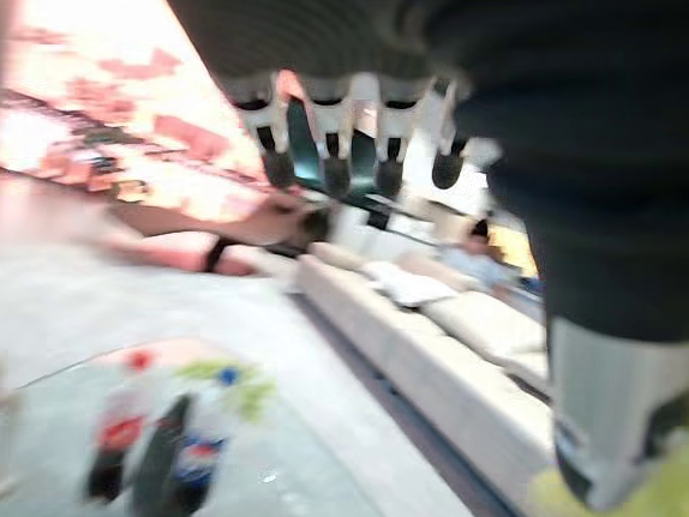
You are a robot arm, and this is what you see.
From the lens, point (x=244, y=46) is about 76 millimetres away.
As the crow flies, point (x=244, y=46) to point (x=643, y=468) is 117 millimetres.
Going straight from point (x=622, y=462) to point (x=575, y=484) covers 45 millimetres.
